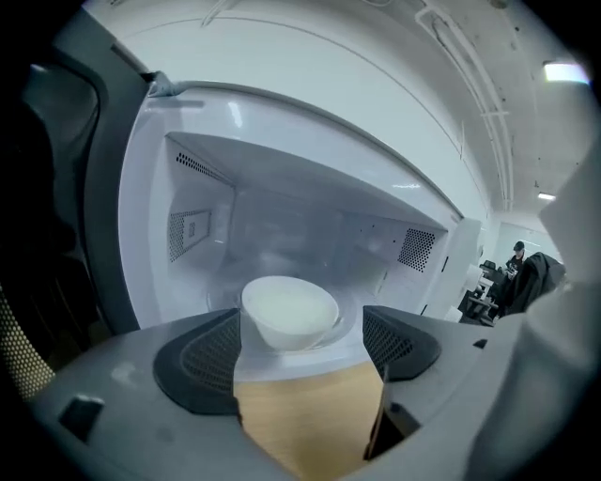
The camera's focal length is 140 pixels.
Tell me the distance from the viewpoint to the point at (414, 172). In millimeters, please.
102 mm.

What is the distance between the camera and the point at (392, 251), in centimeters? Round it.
22 cm.

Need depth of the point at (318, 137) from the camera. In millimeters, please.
76 mm.

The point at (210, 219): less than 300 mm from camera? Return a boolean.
True

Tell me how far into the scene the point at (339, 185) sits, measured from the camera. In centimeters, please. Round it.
12 cm.

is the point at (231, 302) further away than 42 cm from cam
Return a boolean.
False

